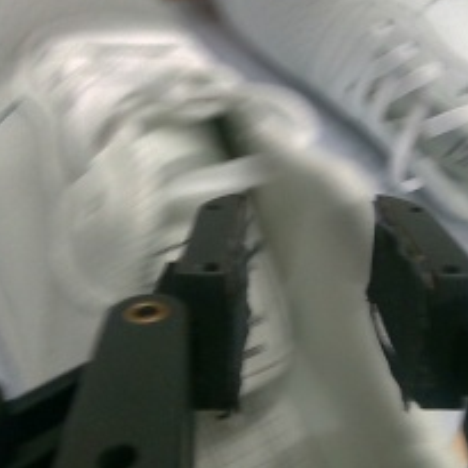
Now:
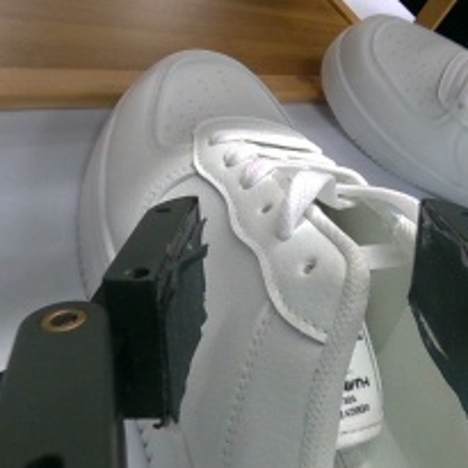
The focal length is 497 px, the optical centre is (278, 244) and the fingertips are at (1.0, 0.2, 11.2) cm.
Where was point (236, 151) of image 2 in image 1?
[67, 61]
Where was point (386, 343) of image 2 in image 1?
[291, 275]
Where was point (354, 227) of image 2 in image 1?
[231, 136]
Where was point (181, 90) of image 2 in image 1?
out of view
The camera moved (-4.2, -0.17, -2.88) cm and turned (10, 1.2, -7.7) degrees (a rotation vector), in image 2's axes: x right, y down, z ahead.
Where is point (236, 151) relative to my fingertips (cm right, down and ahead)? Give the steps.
In image 1: (67, 61)
Lens distortion: small
Corrected for the turn = (67, 61) rotated by (-10, -1.2, 7.7) degrees = (86, 127)
Disparity in x = 86 - 236 = -150 px
Pixels from centre = 86 - 278 = -192 px
Depth = (focal length · move right - pixels from centre · move ahead) / disparity = (497 · (-4.2) - (-192) · (-2.88)) / (-150) = (-2087.4 - 552.96) / (-150) = -2640.36 / (-150) = 17.6 cm
Right of the camera = (x - centre x) · depth / focal length = (236 - 278) · 17.6 / 497 = -1.5 cm
Down from the camera = (y - centre y) · depth / focal length = (151 - 244) · 17.6 / 497 = -3.3 cm
Offset = (right, down, depth) - fingertips = (-1.5, -3.3, 17.6) - (1.0, 0.2, 11.2) = (-2.5, -3.5, 6.4) cm
Between the fingers? no
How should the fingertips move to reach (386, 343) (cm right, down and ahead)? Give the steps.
In image 1: (291, 275)
Lens distortion: small
Corrected for the turn = (291, 275) rotated by (-10, -1.2, 7.7) degrees = (270, 364)
Disparity in x = 270 - 386 = -116 px
Pixels from centre = 270 - 278 = -8 px
Depth = (focal length · move right - pixels from centre · move ahead) / disparity = (497 · (-4.2) - (-8) · (-2.88)) / (-116) = (-2087.4 - 23.04) / (-116) = -2110.44 / (-116) = 18.2 cm
Right of the camera = (x - centre x) · depth / focal length = (386 - 278) · 18.2 / 497 = 4.0 cm
Down from the camera = (y - centre y) · depth / focal length = (343 - 244) · 18.2 / 497 = 3.6 cm
Offset = (right, down, depth) - fingertips = (4.0, 3.6, 18.2) - (1.0, 0.2, 11.2) = (3.0, 3.4, 7.0) cm
Between the fingers? no
